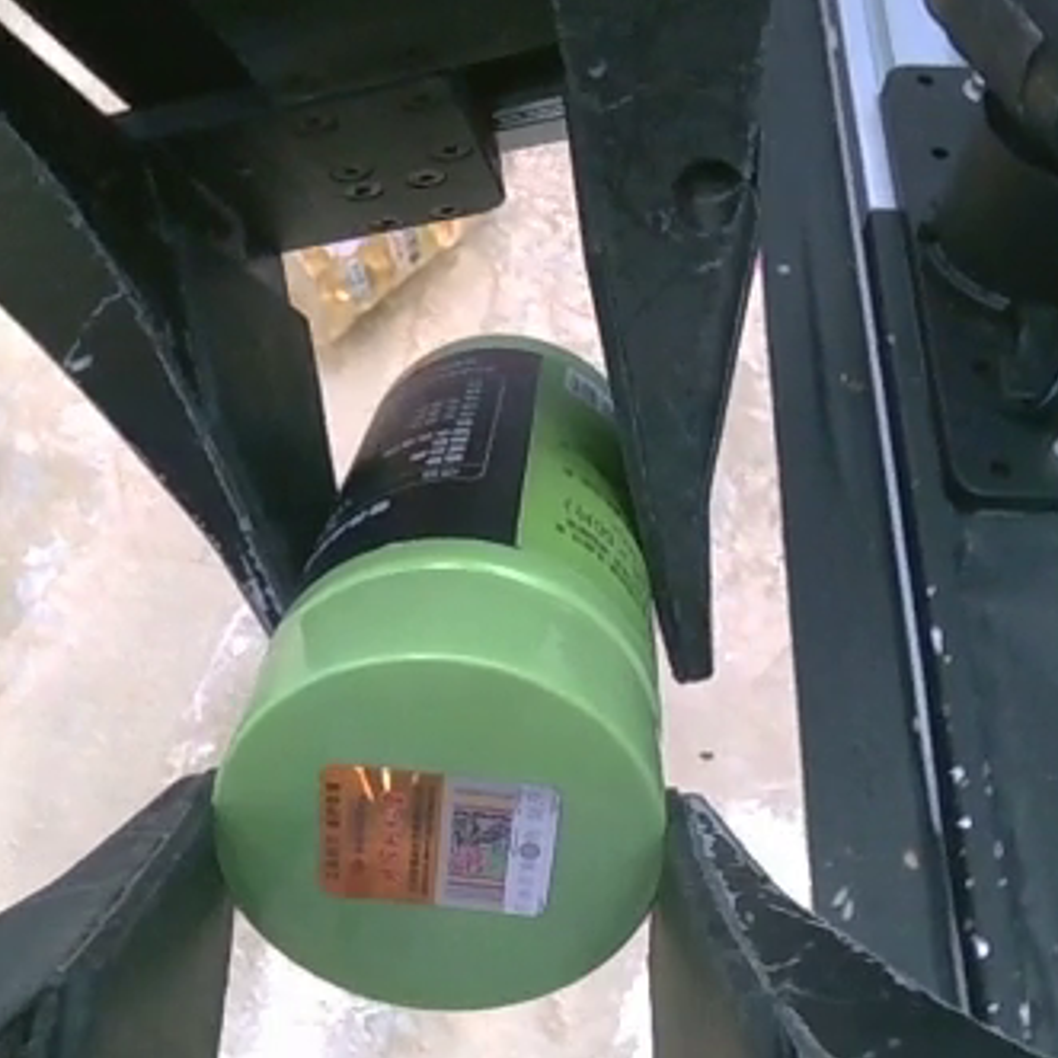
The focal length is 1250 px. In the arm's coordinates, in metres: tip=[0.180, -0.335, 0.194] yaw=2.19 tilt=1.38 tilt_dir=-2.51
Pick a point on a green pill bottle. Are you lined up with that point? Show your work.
Green pill bottle: at (439, 787)
Going straight down, the gripper lands at: (443, 819)
Offset right in the image ≈ 0.002 m
Offset up in the image ≈ -0.005 m, ignoring height (the point only appears above the landing spot because of the viewpoint)
Image right, in the arm's axes = (cos(yaw), sin(yaw)) = (cos(2.19), sin(2.19)) = (-0.580, 0.814)
Image up, in the arm's axes = (-sin(yaw), cos(yaw)) = (-0.814, -0.580)
Move = offset right × image right + offset up × image up = 0.002 × (-0.580, 0.814) + (-0.005) × (-0.814, -0.580) = (0.003, 0.005) m
Goal = tip + move = (0.180, -0.335) + (0.003, 0.005) = (0.183, -0.330) m
Length of the move = √(0.003² + 0.005²) = 0.006 m
Lined up (within 0.02 m)? 0.006 < 0.02, so yes
